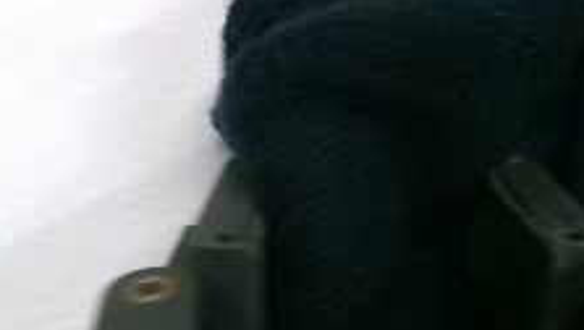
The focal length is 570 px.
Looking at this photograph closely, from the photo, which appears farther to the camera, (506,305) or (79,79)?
(79,79)

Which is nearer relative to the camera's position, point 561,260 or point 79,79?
point 561,260

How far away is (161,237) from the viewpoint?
0.360ft

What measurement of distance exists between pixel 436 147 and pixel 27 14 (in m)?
0.096

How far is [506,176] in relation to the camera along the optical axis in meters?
0.089

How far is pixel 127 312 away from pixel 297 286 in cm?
2.6

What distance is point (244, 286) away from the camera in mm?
74

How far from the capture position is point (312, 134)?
85mm

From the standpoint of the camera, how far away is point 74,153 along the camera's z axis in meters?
0.115

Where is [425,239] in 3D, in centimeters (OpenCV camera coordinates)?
(2.2, 1.2, 9.3)

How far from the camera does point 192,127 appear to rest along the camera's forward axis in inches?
4.74

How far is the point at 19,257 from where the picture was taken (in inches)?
4.15

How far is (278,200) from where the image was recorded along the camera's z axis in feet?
0.276

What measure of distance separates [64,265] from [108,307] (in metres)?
0.044

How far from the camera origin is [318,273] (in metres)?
0.082

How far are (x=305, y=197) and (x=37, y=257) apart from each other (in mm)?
55

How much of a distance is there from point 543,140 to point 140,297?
7.0 cm

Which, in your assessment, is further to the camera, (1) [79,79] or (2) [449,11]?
(1) [79,79]

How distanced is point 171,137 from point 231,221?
44 mm

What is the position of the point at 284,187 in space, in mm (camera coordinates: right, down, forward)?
(-1, 3, 84)

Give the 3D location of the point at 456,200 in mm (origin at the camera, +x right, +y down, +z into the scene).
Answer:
(27, 6, 93)
